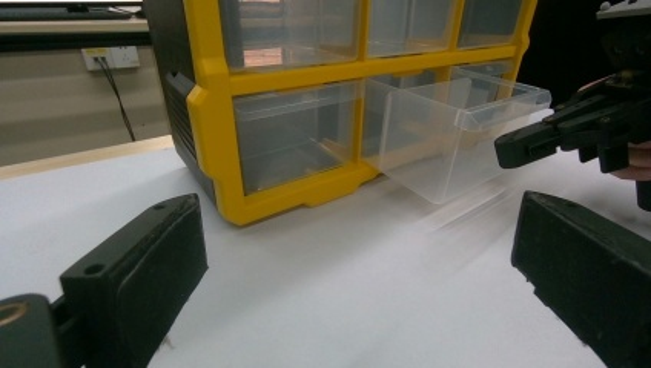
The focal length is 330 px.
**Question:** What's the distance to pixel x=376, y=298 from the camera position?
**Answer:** 8.5 inches from the camera.

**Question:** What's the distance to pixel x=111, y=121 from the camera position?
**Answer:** 48.2 inches from the camera.

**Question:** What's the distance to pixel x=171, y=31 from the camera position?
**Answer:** 9.4 inches from the camera.

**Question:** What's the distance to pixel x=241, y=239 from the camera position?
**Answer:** 10.4 inches from the camera.

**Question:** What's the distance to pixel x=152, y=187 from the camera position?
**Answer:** 12.8 inches from the camera.

